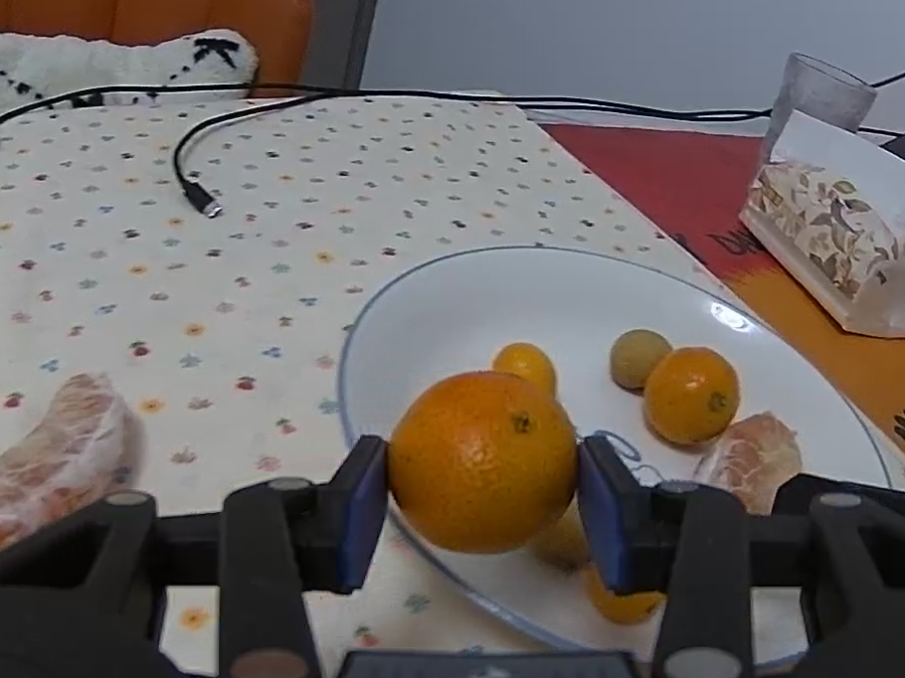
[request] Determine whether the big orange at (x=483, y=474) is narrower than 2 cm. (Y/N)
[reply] N
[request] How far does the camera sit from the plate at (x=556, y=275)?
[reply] 32.4 cm
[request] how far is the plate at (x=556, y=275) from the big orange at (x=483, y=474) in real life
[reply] 19.5 cm
